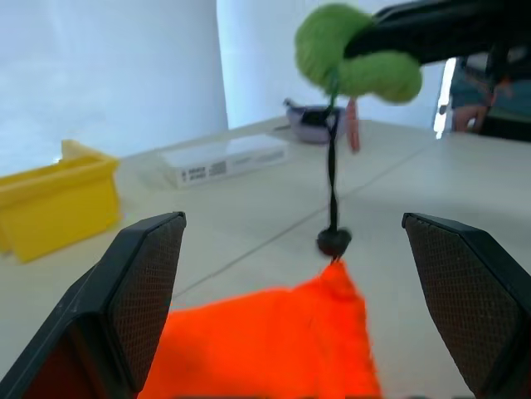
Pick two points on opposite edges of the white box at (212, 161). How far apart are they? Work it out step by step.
True span: about 19.9 cm
Opposite edges: (165, 171), (288, 147)
Span in pixels = sqrt((288 - 165)^2 + (171 - 147)^2) = 125 px
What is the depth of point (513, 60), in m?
0.167
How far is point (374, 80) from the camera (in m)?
0.157
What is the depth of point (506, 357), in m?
0.061
